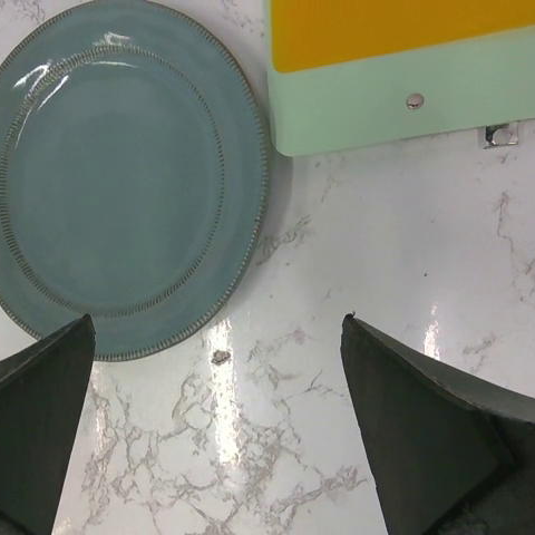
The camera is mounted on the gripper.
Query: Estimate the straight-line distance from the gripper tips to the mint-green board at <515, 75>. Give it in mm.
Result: 183
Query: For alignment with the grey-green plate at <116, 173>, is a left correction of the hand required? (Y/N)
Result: Y
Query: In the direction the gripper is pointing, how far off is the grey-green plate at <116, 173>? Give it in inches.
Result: 5.7
